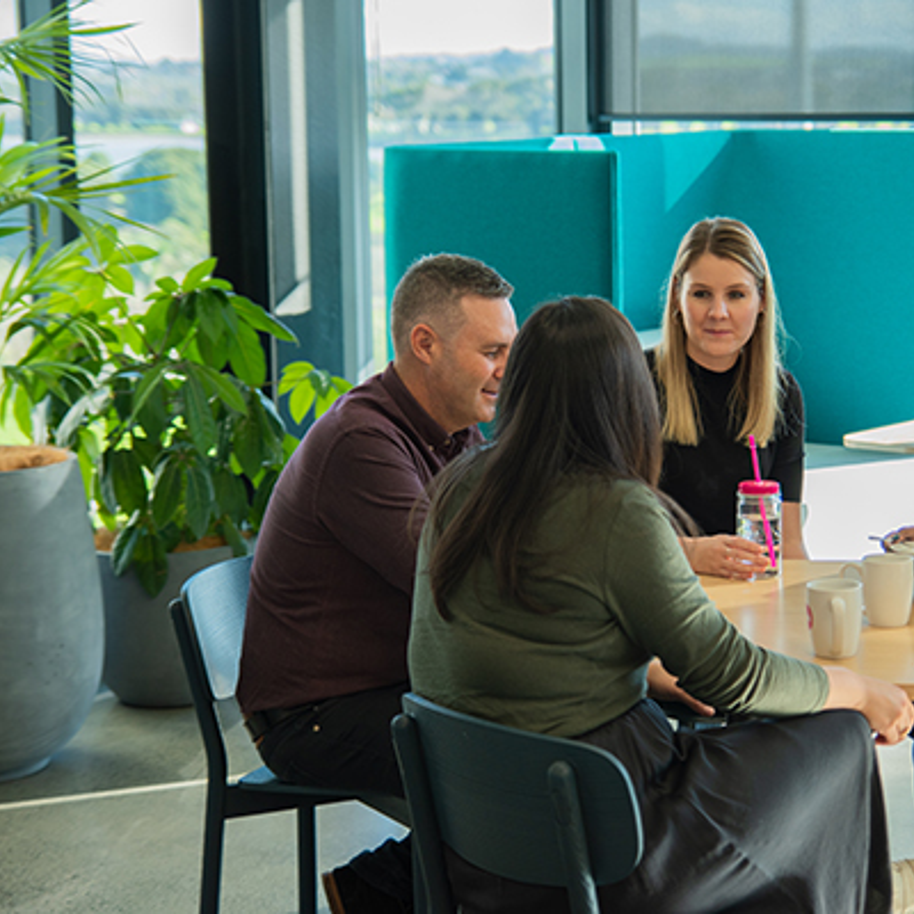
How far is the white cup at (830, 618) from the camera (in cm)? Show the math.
Opposite edges: (834, 576), (834, 659)
Actual size ≈ 10.3 cm
Size in pixels = 659 - 576 = 83 px
Focal length ≈ 1390 px
Depth = focal length × actual size / size in pixels = 1390 × 10.3 / 83 = 172.5 cm
